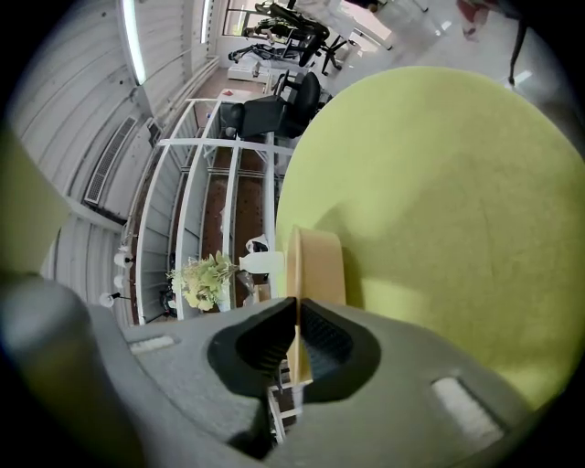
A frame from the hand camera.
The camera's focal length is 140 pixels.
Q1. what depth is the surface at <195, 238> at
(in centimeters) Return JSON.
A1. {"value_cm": 152.5}

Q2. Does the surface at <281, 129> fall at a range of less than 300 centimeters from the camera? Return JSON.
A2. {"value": true}

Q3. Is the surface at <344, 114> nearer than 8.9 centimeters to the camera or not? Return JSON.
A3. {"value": false}

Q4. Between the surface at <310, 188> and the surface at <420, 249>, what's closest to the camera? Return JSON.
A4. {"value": "surface at <420, 249>"}

